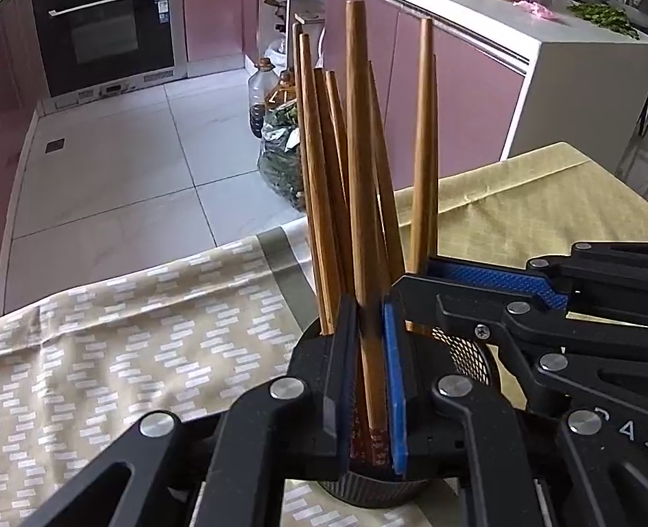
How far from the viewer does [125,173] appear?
5.203 ft

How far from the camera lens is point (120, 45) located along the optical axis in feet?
6.093

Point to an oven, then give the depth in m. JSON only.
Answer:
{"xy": [109, 36], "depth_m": 1.787}

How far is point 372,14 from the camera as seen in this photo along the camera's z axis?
0.963 m

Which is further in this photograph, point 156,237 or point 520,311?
point 156,237

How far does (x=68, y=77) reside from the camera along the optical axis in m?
1.831

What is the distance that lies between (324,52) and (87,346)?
4.351ft

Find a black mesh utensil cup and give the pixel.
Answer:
(471, 359)

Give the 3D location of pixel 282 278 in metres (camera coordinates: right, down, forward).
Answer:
(-0.032, 0.012, 0.324)

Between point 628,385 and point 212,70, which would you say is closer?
point 628,385

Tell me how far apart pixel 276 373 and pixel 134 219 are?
52.48 inches

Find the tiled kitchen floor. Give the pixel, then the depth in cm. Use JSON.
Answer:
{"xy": [122, 165], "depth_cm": 162.1}

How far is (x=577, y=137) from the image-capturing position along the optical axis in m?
0.791

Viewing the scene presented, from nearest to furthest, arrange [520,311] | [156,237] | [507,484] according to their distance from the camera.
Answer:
[507,484], [520,311], [156,237]

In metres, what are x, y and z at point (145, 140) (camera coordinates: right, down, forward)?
(-0.824, -0.528, 1.746)

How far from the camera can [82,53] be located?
5.829 feet

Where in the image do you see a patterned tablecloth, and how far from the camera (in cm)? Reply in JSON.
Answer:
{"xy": [87, 372], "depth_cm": 25.7}

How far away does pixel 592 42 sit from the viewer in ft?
1.971

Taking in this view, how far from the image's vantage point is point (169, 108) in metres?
1.939

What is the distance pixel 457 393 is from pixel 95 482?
0.230 feet

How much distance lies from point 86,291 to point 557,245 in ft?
1.335
